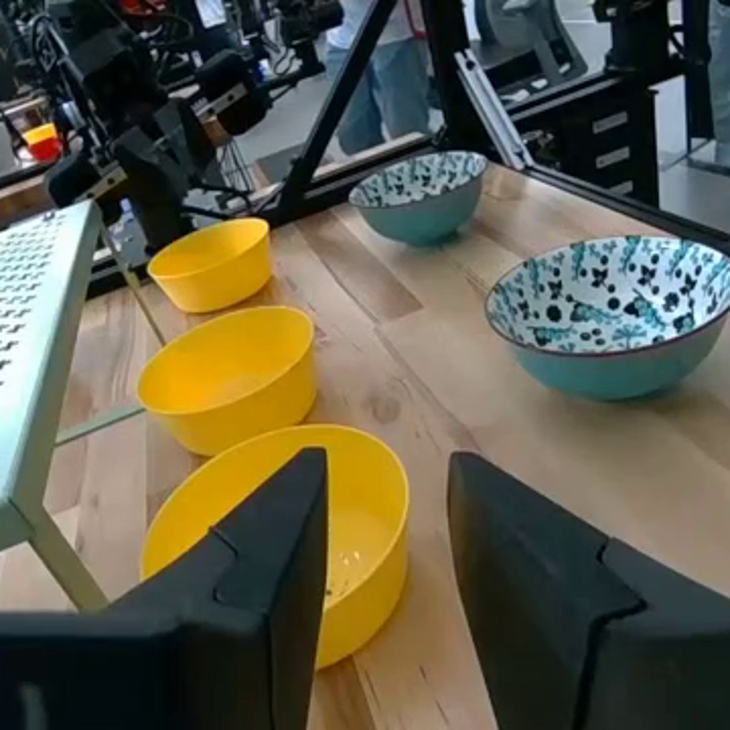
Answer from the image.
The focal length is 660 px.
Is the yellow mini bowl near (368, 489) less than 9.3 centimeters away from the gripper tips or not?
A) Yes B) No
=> B
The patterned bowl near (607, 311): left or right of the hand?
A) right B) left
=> A
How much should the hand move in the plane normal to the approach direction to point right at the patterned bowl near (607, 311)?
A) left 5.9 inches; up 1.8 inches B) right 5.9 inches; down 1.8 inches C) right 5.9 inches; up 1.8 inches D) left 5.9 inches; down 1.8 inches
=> B
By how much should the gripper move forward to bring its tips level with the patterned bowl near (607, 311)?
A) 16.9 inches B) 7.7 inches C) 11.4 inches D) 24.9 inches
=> C
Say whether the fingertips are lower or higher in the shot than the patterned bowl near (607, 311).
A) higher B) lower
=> B
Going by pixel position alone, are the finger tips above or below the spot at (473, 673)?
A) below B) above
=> B
